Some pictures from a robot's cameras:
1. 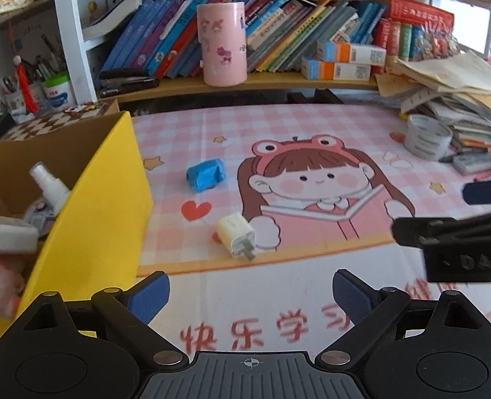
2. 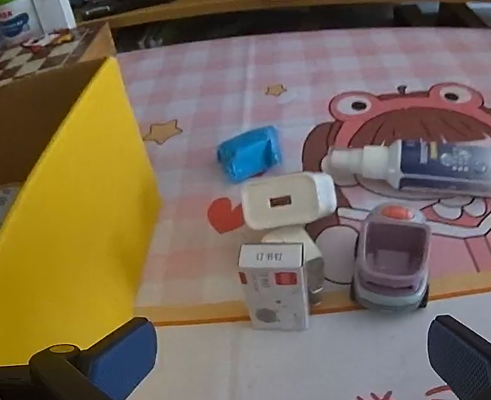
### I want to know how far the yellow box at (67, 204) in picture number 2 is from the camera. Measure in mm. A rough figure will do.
199 mm.

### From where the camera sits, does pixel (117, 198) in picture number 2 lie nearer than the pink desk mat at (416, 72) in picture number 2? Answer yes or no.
Yes.

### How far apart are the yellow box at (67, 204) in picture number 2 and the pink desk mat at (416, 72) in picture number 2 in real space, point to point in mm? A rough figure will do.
342 mm.

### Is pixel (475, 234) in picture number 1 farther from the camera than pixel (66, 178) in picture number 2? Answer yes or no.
No.

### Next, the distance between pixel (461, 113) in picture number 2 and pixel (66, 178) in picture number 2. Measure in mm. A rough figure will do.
310 mm.

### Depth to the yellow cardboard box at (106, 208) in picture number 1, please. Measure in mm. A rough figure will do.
196 mm.

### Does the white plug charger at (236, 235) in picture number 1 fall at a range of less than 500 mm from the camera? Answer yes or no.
Yes.

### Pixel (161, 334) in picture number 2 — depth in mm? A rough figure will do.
250 mm.

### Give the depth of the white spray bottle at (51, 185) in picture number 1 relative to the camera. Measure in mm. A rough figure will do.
209 mm.

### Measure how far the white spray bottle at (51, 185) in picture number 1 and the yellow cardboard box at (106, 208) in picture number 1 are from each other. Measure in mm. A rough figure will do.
70 mm.

